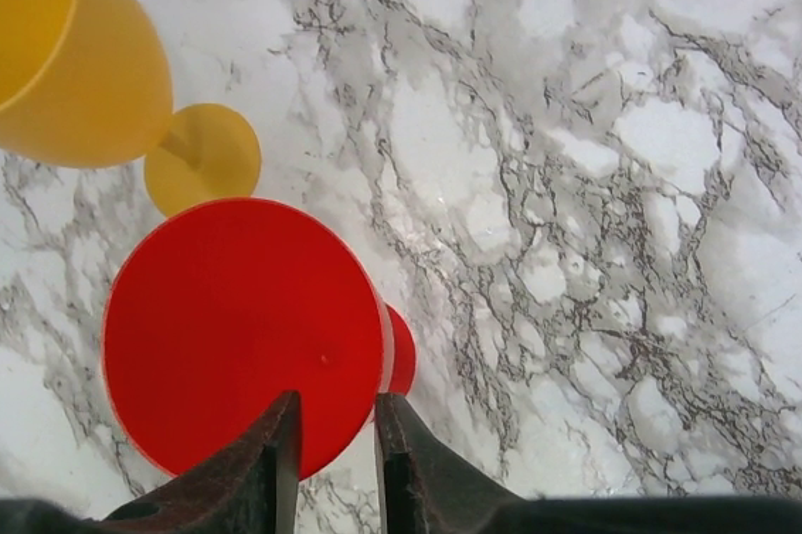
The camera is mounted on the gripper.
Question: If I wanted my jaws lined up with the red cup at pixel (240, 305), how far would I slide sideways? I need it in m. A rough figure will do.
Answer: 0.03 m left

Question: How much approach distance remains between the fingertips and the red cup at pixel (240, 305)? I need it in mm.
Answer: 44 mm

